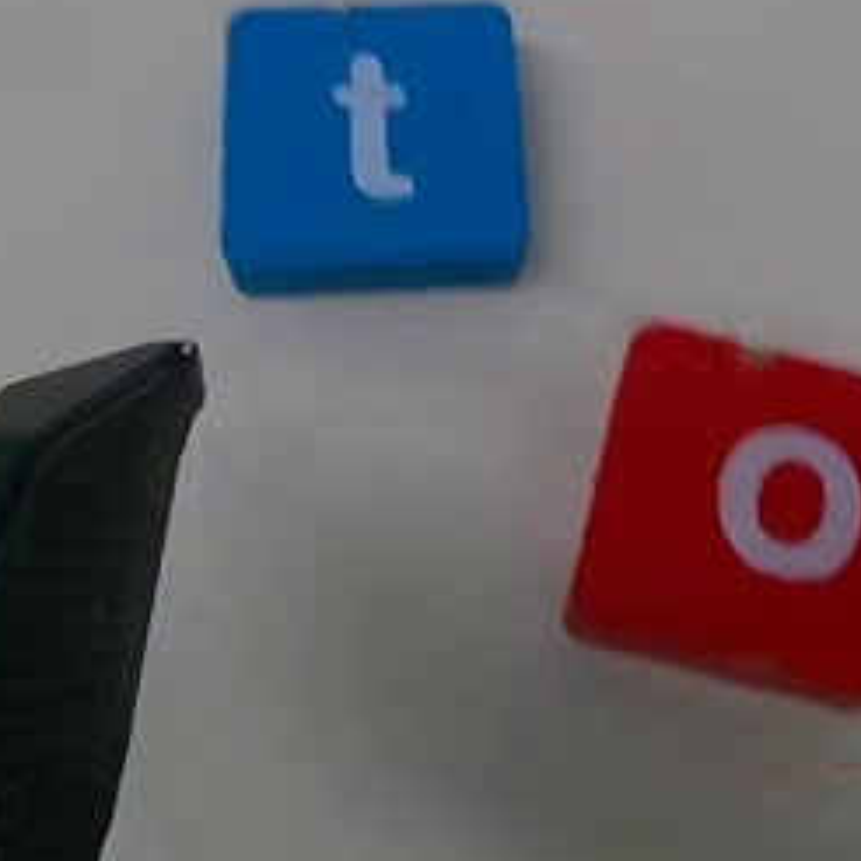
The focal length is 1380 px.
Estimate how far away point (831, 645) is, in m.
0.124
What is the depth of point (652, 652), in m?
0.127
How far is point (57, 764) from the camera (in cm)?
7.3
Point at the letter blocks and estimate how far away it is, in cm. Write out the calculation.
Position in the image: (757, 509)
Endpoints: (727, 672), (804, 360)
Apparent span = √((804 − 727)² + (672 − 360)²) = 321 px
Actual span ≈ 3.1 cm
Distance from the camera = focal length × actual span ÷ apparent span = 1380 × 3.1 ÷ 321 = 13.3 cm
